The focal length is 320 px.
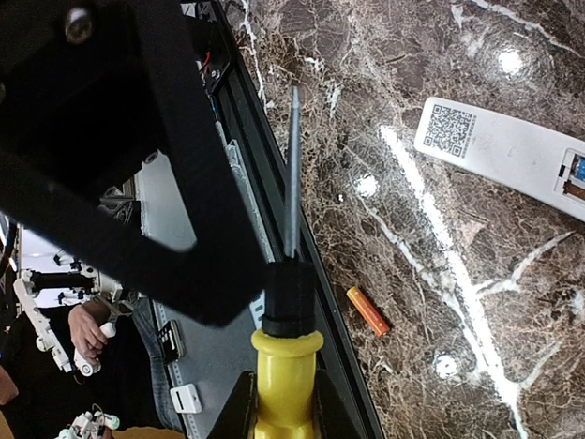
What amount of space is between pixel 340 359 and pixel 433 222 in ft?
0.456

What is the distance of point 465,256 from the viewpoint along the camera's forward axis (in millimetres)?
176

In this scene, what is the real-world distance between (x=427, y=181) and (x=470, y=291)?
75 mm

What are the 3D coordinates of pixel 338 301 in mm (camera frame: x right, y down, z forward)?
(38, 67, 256)

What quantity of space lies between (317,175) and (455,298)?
152 millimetres

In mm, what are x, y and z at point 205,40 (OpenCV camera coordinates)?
(-126, -263, 412)

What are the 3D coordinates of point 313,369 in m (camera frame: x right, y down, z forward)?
(0.006, 0.039, 0.077)

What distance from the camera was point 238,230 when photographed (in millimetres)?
58

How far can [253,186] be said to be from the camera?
349mm

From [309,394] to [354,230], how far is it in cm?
17.7

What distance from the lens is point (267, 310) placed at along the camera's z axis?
78 millimetres

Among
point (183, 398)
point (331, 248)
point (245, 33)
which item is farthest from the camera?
point (183, 398)

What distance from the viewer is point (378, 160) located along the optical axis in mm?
226

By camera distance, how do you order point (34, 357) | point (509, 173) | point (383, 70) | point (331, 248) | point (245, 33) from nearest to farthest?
point (509, 173) → point (383, 70) → point (331, 248) → point (245, 33) → point (34, 357)

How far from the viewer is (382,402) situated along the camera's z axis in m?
0.216

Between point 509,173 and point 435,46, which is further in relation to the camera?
point 435,46

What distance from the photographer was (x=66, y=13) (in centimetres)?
4.0

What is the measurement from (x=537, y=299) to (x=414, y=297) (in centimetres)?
8.4

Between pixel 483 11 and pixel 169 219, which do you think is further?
pixel 169 219

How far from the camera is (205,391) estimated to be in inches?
18.08

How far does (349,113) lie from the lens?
0.806 ft

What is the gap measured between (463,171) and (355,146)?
9.0 cm

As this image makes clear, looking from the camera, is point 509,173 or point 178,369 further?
point 178,369
